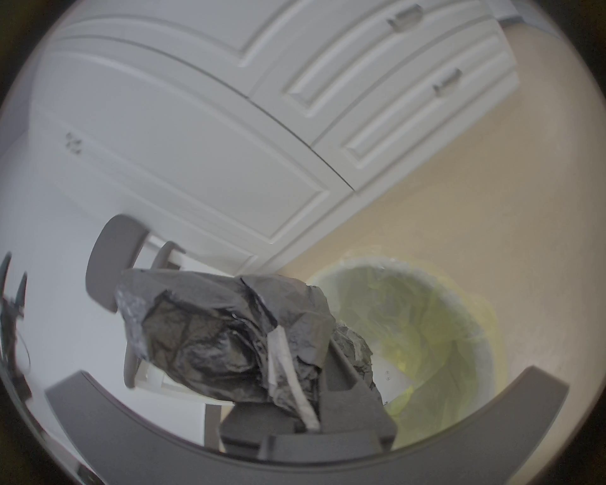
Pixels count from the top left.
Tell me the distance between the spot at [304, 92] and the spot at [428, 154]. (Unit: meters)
0.381
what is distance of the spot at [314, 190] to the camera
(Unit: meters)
0.462
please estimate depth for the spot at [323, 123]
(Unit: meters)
0.326
